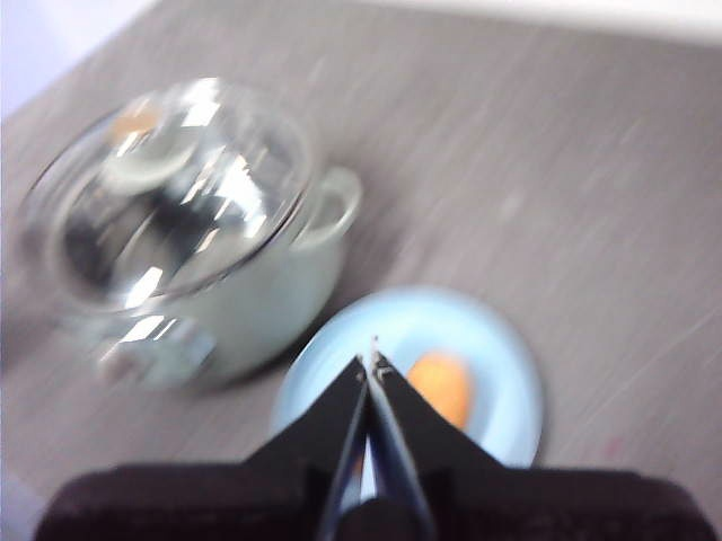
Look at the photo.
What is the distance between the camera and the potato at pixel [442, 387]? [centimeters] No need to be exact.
36 cm.
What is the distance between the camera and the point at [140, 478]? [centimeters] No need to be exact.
6 cm.
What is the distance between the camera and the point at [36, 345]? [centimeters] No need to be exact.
51 cm.
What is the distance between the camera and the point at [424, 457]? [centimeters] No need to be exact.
8 cm.
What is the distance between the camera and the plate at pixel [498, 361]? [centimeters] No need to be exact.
41 cm.
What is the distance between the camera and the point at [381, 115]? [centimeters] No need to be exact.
64 cm.
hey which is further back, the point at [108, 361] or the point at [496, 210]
The point at [496, 210].
